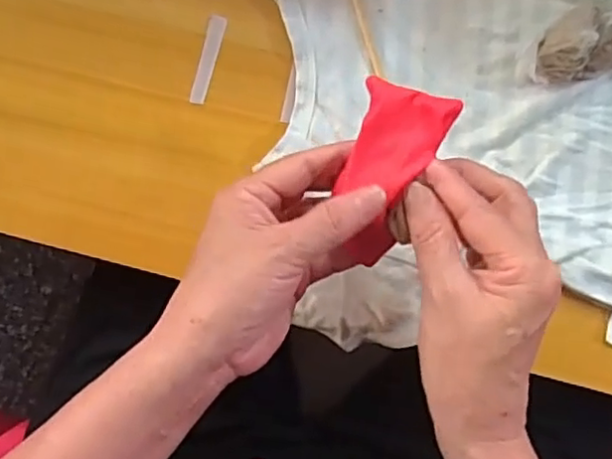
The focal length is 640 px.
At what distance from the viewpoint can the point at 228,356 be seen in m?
0.300

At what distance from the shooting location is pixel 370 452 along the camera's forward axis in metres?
0.457

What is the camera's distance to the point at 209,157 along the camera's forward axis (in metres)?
0.405

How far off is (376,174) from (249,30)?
159mm

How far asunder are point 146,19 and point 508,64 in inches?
9.44

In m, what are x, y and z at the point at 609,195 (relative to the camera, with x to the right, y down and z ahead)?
(0.189, -0.021, 0.408)

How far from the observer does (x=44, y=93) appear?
0.410 metres

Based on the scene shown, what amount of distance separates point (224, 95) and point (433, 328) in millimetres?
208

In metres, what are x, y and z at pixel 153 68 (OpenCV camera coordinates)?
(-0.101, -0.107, 0.417)

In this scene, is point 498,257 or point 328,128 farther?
point 328,128

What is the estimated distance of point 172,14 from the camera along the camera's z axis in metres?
0.425

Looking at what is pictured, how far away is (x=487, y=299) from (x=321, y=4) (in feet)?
0.743

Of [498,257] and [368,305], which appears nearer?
[498,257]

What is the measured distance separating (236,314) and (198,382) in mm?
40

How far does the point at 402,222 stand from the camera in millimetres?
320

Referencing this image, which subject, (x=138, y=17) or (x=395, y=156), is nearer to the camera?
(x=395, y=156)

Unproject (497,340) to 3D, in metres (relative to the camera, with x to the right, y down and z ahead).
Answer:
(0.085, 0.049, 0.288)

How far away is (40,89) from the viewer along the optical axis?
1.343 ft

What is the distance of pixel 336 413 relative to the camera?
51.6 cm

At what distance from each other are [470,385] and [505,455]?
3.9 cm

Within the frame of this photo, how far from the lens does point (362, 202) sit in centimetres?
31.1
